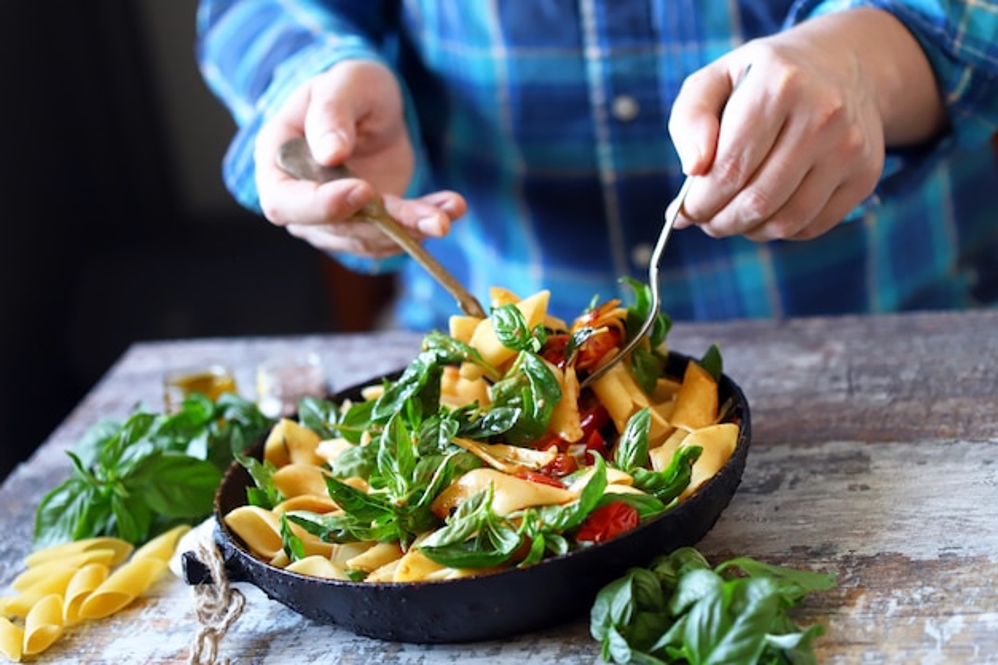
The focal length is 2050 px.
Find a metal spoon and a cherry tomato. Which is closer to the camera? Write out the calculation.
Metal spoon: at (652, 286), depth ≈ 102.8 cm
Cherry tomato: at (608, 522), depth ≈ 92.0 cm
Compare the depths: 92.0 < 102.8
Answer: cherry tomato
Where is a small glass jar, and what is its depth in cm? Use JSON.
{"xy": [196, 383], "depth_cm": 126.3}
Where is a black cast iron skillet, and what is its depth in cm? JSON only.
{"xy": [485, 592], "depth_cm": 90.5}
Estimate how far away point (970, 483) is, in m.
1.016
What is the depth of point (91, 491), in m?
1.093
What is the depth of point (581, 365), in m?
1.026
